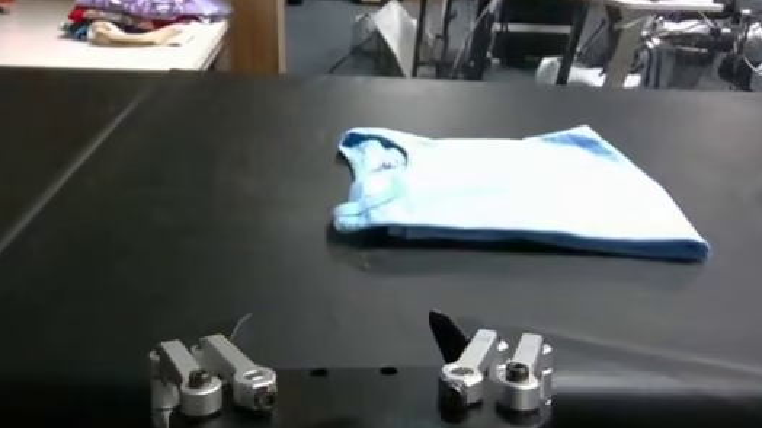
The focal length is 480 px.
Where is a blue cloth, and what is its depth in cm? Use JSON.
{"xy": [551, 188], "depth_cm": 43.4}
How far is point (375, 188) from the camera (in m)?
0.42
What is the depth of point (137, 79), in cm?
69.8
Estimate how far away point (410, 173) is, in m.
0.45
